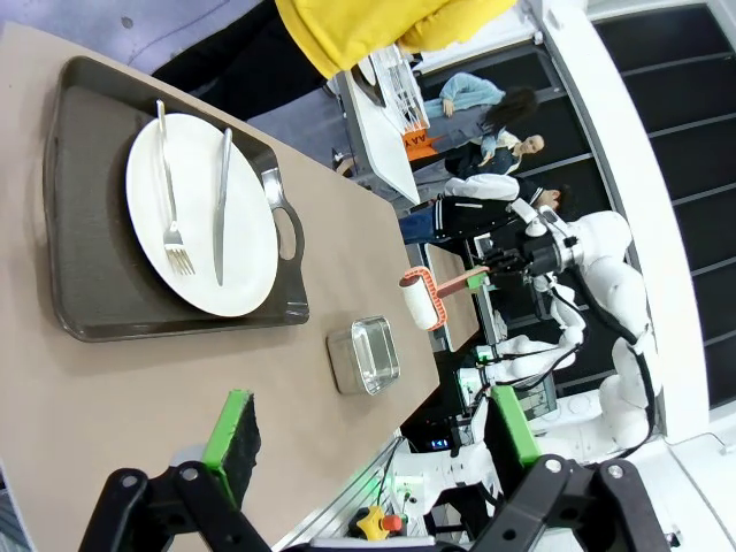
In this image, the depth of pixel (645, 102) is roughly 130.9 inches.
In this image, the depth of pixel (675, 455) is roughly 117.6 inches.
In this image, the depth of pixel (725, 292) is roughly 124.3 inches.
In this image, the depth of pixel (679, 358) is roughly 131.9 inches.
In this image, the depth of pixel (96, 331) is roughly 11.8 inches.
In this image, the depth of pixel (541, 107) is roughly 155.4 inches.
